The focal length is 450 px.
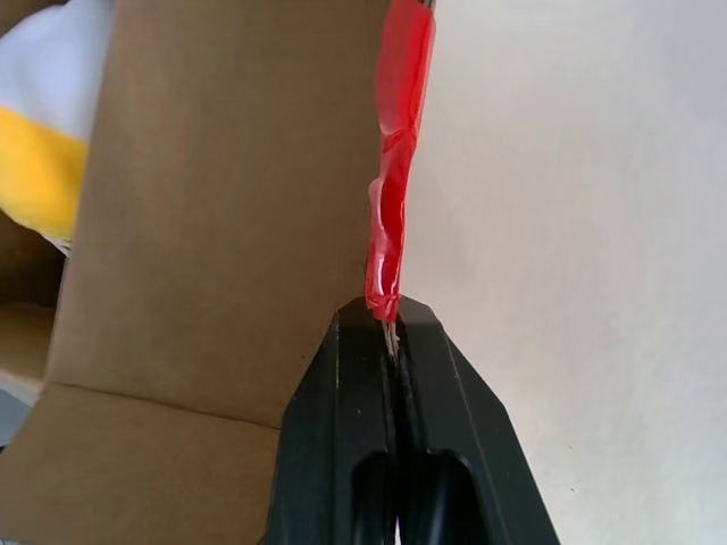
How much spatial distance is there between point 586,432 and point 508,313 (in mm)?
46

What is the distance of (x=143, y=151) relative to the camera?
13.3cm

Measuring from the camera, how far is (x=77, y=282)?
137mm

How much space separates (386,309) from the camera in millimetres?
75

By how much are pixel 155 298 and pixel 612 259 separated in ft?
0.486

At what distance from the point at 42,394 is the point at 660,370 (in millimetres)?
194

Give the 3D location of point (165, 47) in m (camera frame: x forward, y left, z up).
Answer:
(0.133, 0.056, 0.067)

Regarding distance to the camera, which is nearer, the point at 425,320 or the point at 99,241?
the point at 425,320

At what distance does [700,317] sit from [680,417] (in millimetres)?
32

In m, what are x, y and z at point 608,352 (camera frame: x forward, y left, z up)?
(0.147, -0.084, -0.027)

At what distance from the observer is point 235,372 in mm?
134

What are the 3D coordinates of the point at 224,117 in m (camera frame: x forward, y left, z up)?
(0.131, 0.038, 0.045)

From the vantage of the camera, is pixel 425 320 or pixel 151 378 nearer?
pixel 425 320

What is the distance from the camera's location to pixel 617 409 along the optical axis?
146mm

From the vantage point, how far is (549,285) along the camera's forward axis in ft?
0.506

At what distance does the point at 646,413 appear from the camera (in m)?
0.143

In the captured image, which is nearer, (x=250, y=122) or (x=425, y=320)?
(x=425, y=320)

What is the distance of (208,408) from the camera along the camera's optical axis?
0.137m

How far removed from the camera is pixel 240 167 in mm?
130

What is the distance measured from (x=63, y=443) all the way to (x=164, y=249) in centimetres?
6.1

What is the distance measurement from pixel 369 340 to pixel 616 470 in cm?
12.3
